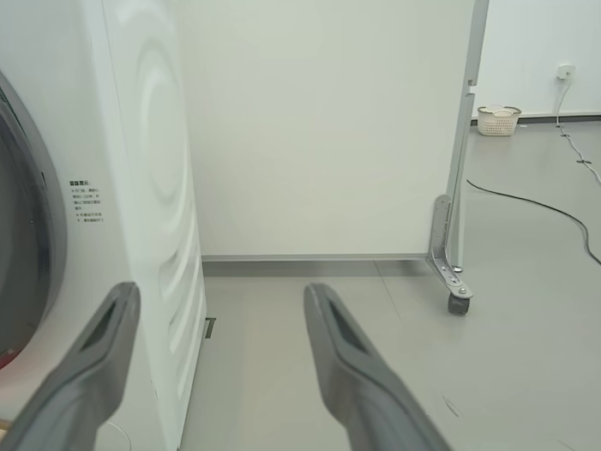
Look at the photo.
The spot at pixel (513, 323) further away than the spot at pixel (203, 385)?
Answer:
yes
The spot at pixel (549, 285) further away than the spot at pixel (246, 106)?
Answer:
yes
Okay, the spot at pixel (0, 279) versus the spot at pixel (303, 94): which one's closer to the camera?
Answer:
the spot at pixel (0, 279)
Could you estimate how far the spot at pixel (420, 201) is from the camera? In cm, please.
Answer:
around 116.1 cm
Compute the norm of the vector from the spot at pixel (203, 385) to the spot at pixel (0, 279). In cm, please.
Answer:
around 50.4 cm
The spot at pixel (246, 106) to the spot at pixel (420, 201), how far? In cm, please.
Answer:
around 49.6 cm
